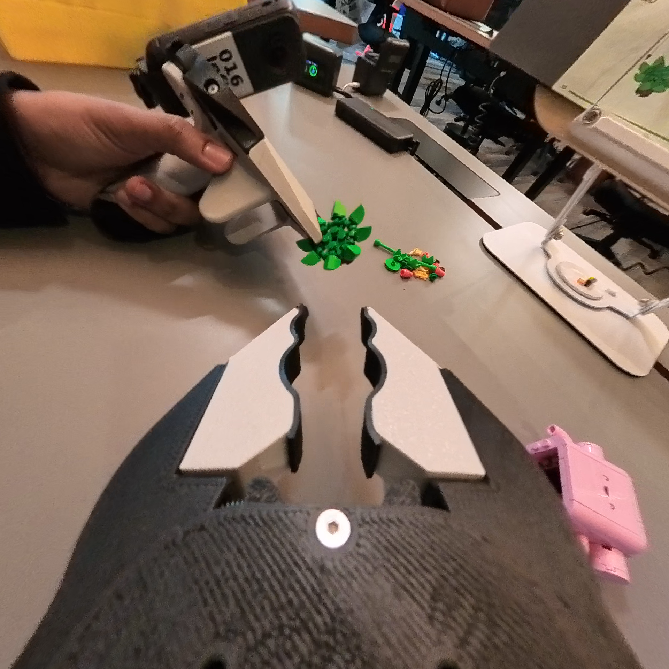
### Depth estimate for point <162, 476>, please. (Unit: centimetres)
6.2 cm.

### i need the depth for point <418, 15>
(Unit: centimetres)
Around 161.6 cm.

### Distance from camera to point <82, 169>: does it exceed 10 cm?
Yep.

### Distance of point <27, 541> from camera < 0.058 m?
Nope.

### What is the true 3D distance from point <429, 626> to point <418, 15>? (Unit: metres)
2.496 m or so.

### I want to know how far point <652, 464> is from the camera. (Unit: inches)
Point <652, 464> sits about 8.9 in away.

